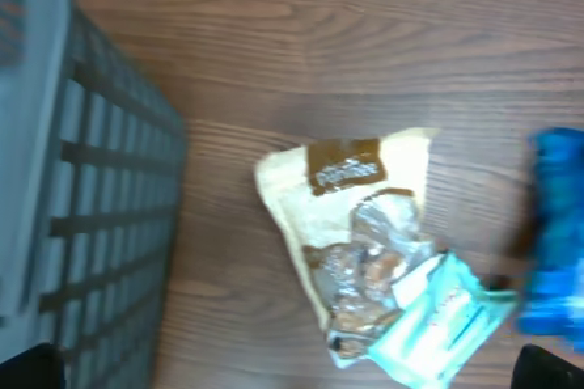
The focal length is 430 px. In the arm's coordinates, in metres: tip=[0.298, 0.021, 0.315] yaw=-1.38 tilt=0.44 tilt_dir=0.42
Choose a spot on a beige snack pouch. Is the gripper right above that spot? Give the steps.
Beige snack pouch: at (339, 186)
Spot straight below the gripper: (315, 248)
Error right in the picture ≈ 0.021 m
Error up in the picture ≈ 0.055 m
Picture right, in the arm's axes = (cos(yaw), sin(yaw)) = (cos(-1.38), sin(-1.38)) = (0.190, -0.982)
Picture up, in the arm's axes = (-sin(yaw), cos(yaw)) = (0.982, 0.190)
Move = error right × picture right + error up × picture up = 0.021 × (0.190, -0.982) + 0.055 × (0.982, 0.190) = (0.058, -0.010) m
New position = tip + move = (0.298, 0.021) + (0.058, -0.010) = (0.356, 0.011) m
Length of the move = √(0.058² + (-0.010)²) = 0.059 m
Lined up (within 0.02 m)? 0.059 ≥ 0.02, so no
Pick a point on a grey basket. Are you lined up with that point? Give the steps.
Grey basket: at (32, 216)
Spot straight below the gripper: (315, 248)
Error right in the picture ≈ -0.094 m
Error up in the picture ≈ 0.032 m
Picture right, in the arm's axes = (cos(yaw), sin(yaw)) = (cos(-1.38), sin(-1.38)) = (0.190, -0.982)
Picture up, in the arm's axes = (-sin(yaw), cos(yaw)) = (0.982, 0.190)
Move = error right × picture right + error up × picture up = -0.094 × (0.190, -0.982) + 0.032 × (0.982, 0.190) = (0.014, 0.098) m
New position = tip + move = (0.298, 0.021) + (0.014, 0.098) = (0.312, 0.119) m
Length of the move = √(0.014² + 0.098²) = 0.099 m
Lined up (within 0.02 m)? 0.099 ≥ 0.02, so no
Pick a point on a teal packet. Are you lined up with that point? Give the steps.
Teal packet: at (456, 313)
Spot straight below the gripper: (315, 248)
Error right in the picture ≈ 0.124 m
Error up in the picture ≈ -0.054 m
Picture right, in the arm's axes = (cos(yaw), sin(yaw)) = (cos(-1.38), sin(-1.38)) = (0.190, -0.982)
Picture up, in the arm's axes = (-sin(yaw), cos(yaw)) = (0.982, 0.190)
Move = error right × picture right + error up × picture up = 0.124 × (0.190, -0.982) + (-0.054) × (0.982, 0.190) = (-0.029, -0.132) m
New position = tip + move = (0.298, 0.021) + (-0.029, -0.132) = (0.269, -0.111) m
Length of the move = √((-0.029)² + (-0.132)²) = 0.135 m
Lined up (within 0.02 m)? 0.135 ≥ 0.02, so no
